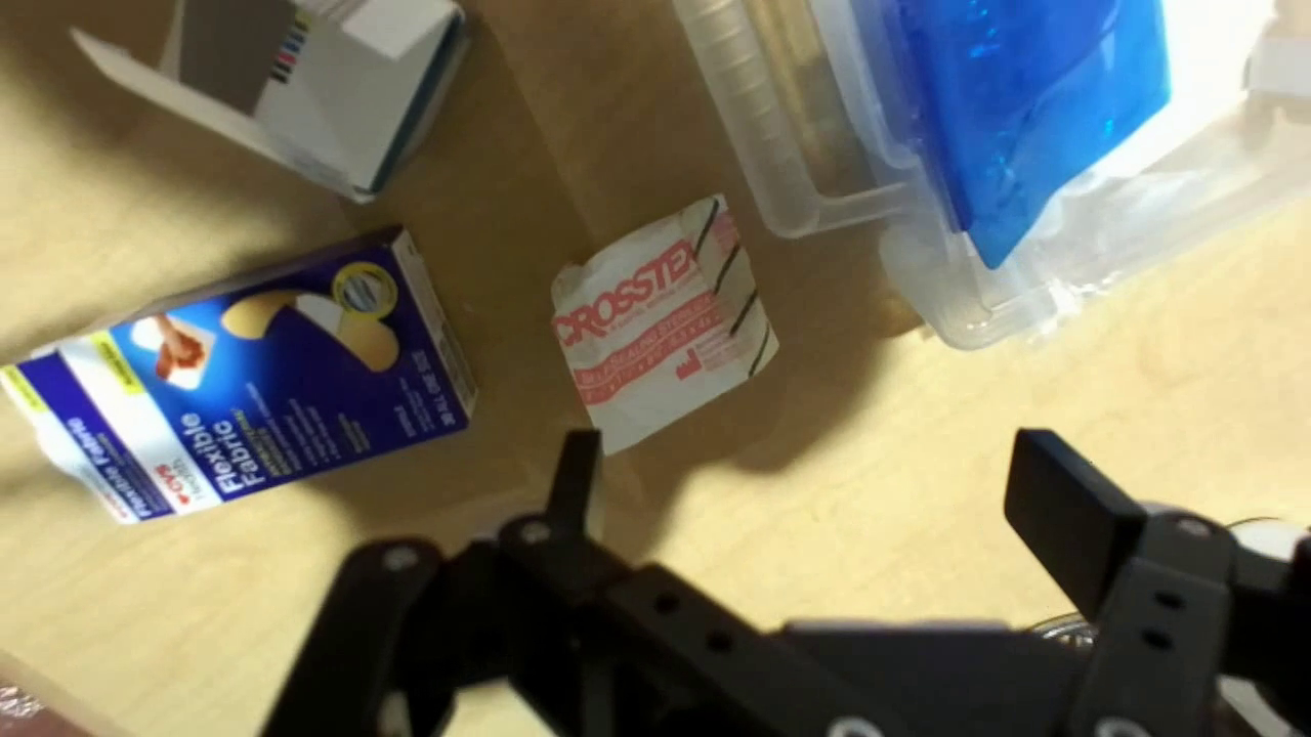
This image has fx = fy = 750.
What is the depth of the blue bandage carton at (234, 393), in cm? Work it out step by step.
Real size ≈ 13.6 cm
Edge pixels: (49, 456), (444, 323)
Apparent size = sqrt((444 - 49)^2 + (456 - 323)^2) = 417 px
Distance = focal length * real size / apparent size = 750 * 13.6 / 417 = 24.5 cm
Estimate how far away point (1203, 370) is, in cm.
34.5
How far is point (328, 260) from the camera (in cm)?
23.8
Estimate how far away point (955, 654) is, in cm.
9.1
